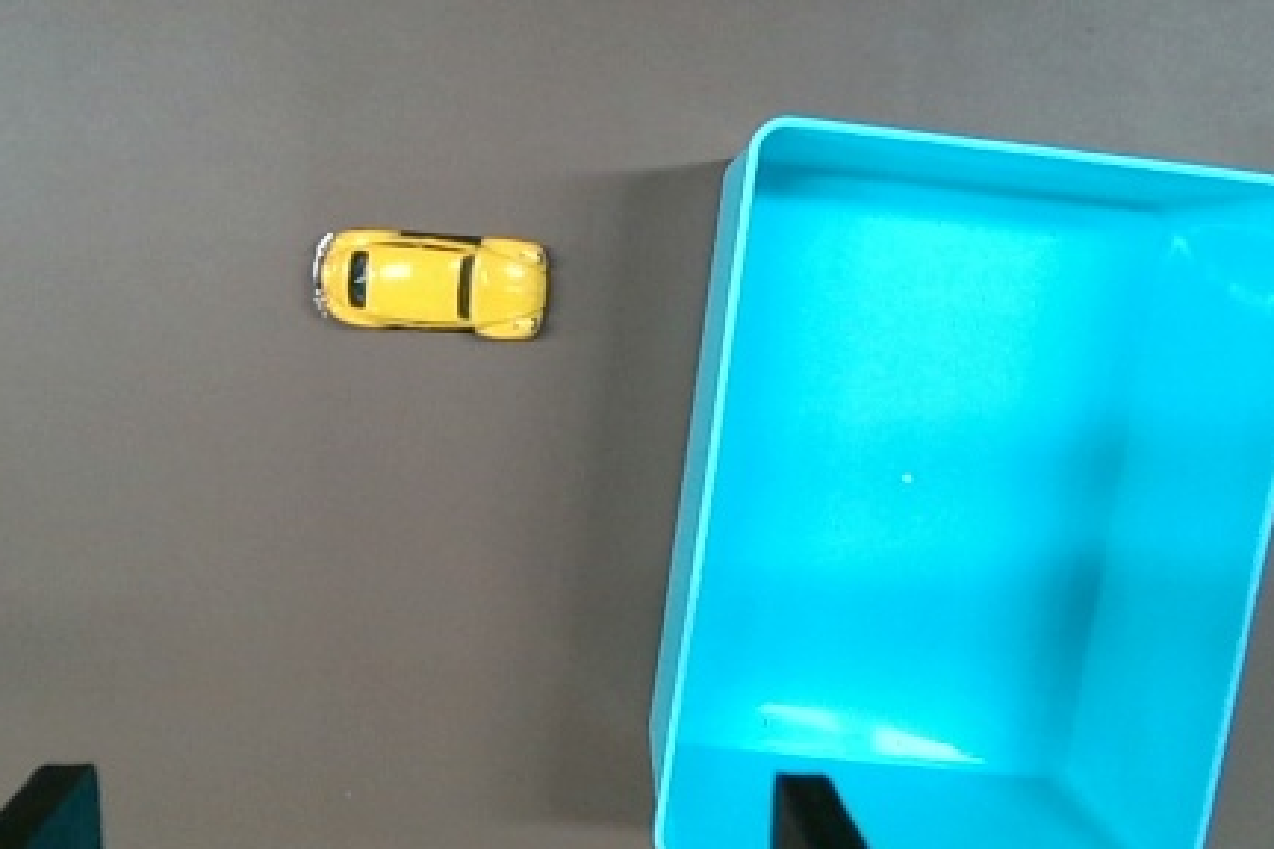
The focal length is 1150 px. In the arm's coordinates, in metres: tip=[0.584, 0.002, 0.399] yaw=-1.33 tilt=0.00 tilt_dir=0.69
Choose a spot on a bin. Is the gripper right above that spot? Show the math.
Bin: at (709, 467)
Going straight down, the gripper lands at: (494, 409)
Offset right in the image ≈ 0.089 m
Offset up in the image ≈ -0.012 m
Image right, in the arm's axes = (cos(yaw), sin(yaw)) = (cos(-1.33), sin(-1.33)) = (0.238, -0.971)
Image up, in the arm's axes = (-sin(yaw), cos(yaw)) = (0.971, 0.238)
Move = offset right × image right + offset up × image up = 0.089 × (0.238, -0.971) + (-0.012) × (0.971, 0.238) = (0.010, -0.089) m
New position = tip + move = (0.584, 0.002) + (0.010, -0.089) = (0.594, -0.087) m
Length of the move = √(0.010² + (-0.089)²) = 0.090 m
Lined up (within 0.02 m)? 0.090 ≥ 0.02, so no
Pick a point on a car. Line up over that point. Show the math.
Car: at (432, 281)
Going straight down, the gripper lands at: (494, 409)
Offset right in the image ≈ -0.027 m
Offset up in the image ≈ 0.064 m
Image right, in the arm's axes = (cos(yaw), sin(yaw)) = (cos(-1.33), sin(-1.33)) = (0.238, -0.971)
Image up, in the arm's axes = (-sin(yaw), cos(yaw)) = (0.971, 0.238)
Move = offset right × image right + offset up × image up = -0.027 × (0.238, -0.971) + 0.064 × (0.971, 0.238) = (0.056, 0.041) m
New position = tip + move = (0.584, 0.002) + (0.056, 0.041) = (0.640, 0.043) m
Length of the move = √(0.056² + 0.041²) = 0.069 m
Lined up to begin with (within 0.02 m)? 0.069 ≥ 0.02, so no
